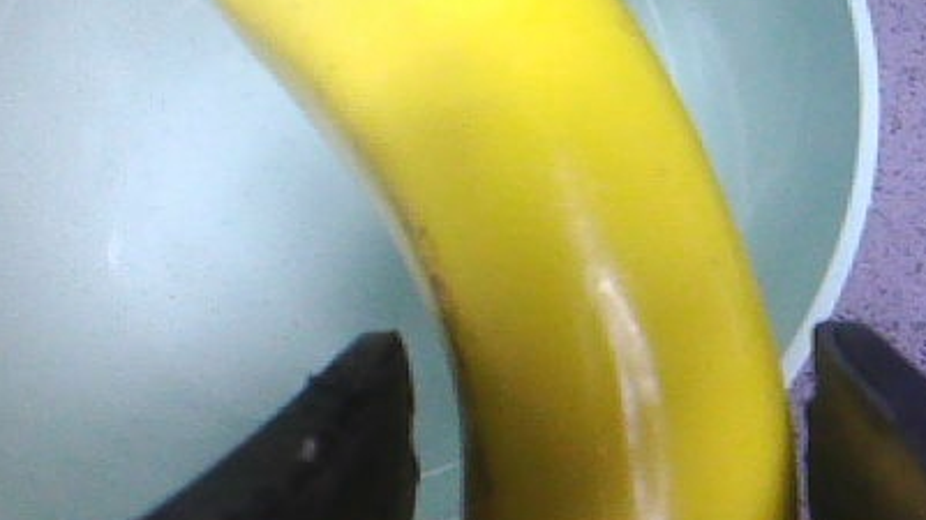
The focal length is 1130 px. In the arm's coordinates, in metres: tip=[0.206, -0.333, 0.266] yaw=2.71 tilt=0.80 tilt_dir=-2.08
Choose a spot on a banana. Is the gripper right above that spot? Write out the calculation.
Banana: pixel (562, 327)
Spot straight below the gripper: (607, 462)
Gap right in the picture ≈ -0.006 m
Gap up in the picture ≈ 0.007 m
Picture right, in the arm's axes = (cos(yaw), sin(yaw)) = (cos(2.71), sin(2.71)) = (-0.908, 0.418)
Picture up, in the arm's axes = (-sin(yaw), cos(yaw)) = (-0.418, -0.908)
Move = gap right × picture right + gap up × picture up = -0.006 × (-0.908, 0.418) + 0.007 × (-0.418, -0.908) = (0.003, -0.009) m
Goal = tip + move = (0.206, -0.333) + (0.003, -0.009) = (0.209, -0.342) m
Distance to move = √(0.003² + (-0.009)²) = 0.009 m
Lined up (within 0.02 m)? 0.009 < 0.02, so yes
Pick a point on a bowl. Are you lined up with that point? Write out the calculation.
Bowl: pixel (56, 206)
Spot straight below the gripper: (607, 462)
Gap right in the picture ≈ -0.103 m
Gap up in the picture ≈ 0.068 m
Picture right, in the arm's axes = (cos(yaw), sin(yaw)) = (cos(2.71), sin(2.71)) = (-0.908, 0.418)
Picture up, in the arm's axes = (-sin(yaw), cos(yaw)) = (-0.418, -0.908)
Move = gap right × picture right + gap up × picture up = -0.103 × (-0.908, 0.418) + 0.068 × (-0.418, -0.908) = (0.065, -0.105) m
Goal = tip + move = (0.206, -0.333) + (0.065, -0.105) = (0.271, -0.438) m
Distance to move = √(0.065² + (-0.105)²) = 0.123 m
Lined up (within 0.02 m)? 0.123 ≥ 0.02, so no
